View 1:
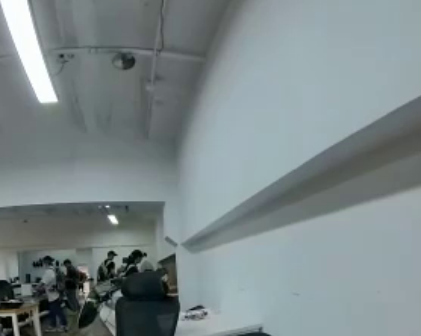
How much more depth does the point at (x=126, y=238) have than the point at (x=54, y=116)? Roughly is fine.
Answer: ~4 ft
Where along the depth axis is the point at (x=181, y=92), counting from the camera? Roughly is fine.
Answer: ~10 ft
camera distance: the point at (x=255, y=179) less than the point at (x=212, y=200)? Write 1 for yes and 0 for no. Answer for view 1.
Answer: 1
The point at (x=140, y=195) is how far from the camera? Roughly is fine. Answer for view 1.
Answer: ~11 ft
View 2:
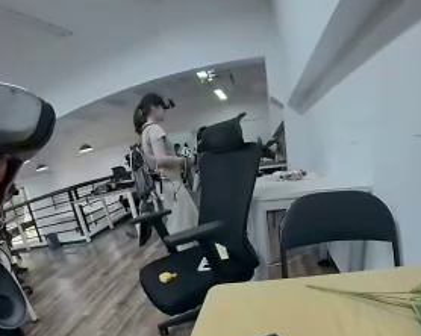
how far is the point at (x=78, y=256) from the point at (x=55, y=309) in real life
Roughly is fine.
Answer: ~5 ft
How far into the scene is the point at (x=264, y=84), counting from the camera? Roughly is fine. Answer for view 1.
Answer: ~4 ft
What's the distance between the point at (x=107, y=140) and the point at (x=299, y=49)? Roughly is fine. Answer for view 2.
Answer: ~15 ft
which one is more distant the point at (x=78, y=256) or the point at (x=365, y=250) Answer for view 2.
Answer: The point at (x=78, y=256)
